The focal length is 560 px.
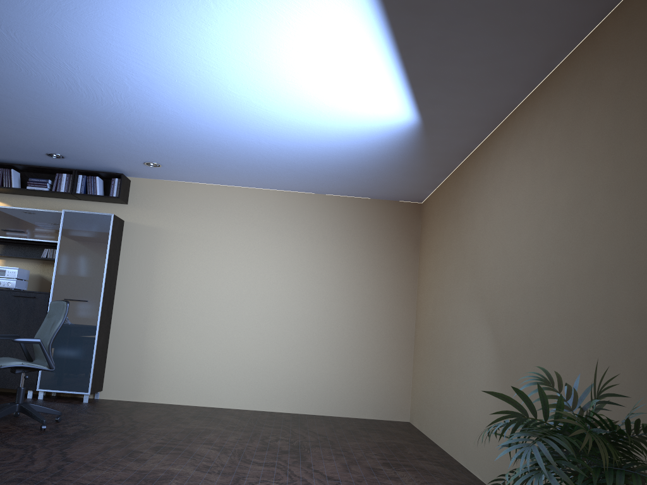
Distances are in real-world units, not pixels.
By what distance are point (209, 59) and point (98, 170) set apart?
408 cm

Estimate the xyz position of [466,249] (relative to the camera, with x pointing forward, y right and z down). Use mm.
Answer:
(5590, 1428, -81)

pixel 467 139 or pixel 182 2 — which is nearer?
pixel 182 2

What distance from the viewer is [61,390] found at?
6.94 meters

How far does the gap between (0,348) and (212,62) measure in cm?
496

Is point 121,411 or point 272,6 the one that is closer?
point 272,6

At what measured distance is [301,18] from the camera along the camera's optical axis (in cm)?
349

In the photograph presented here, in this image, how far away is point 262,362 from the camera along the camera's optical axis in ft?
24.8

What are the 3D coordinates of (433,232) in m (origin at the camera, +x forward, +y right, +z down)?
(7.07, 1.39, -0.32)

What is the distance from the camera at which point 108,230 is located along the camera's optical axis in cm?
722

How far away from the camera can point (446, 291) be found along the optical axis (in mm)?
6220

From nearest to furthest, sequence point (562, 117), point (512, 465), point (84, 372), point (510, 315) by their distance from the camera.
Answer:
point (562, 117) < point (512, 465) < point (510, 315) < point (84, 372)

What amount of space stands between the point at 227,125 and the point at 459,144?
7.47 feet

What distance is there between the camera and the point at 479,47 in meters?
3.67

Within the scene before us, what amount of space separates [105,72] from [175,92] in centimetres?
57

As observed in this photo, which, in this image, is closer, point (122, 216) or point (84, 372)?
point (84, 372)

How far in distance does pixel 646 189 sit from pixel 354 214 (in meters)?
5.31

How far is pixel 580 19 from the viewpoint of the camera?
10.7 ft

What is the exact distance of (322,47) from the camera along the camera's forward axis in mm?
3821

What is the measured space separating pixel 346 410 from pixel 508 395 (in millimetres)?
3646

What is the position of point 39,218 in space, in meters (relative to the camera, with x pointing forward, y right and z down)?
(7.33, -3.72, -0.51)

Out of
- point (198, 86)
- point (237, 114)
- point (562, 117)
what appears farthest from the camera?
point (237, 114)

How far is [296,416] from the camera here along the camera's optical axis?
723 centimetres
